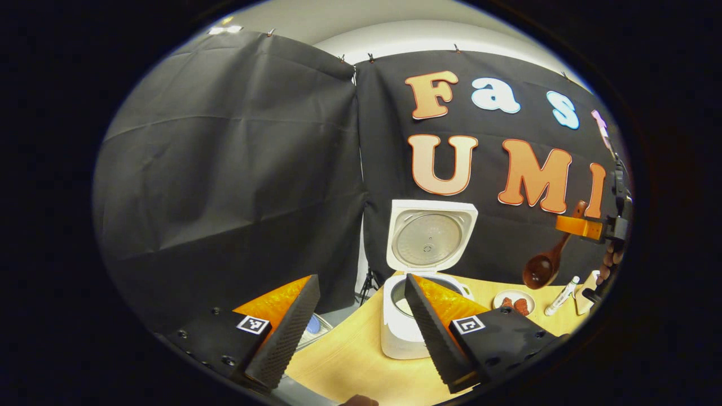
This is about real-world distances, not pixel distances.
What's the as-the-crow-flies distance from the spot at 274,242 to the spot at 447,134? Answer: Roughly 88.2 cm.
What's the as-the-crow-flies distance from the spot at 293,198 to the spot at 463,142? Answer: Roughly 74.8 cm.
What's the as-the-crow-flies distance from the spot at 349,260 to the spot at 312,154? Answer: Roughly 71.2 cm.
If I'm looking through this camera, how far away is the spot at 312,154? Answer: Depth: 70.8 cm.
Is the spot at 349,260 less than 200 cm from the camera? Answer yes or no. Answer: Yes
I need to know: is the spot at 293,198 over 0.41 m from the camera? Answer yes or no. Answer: Yes
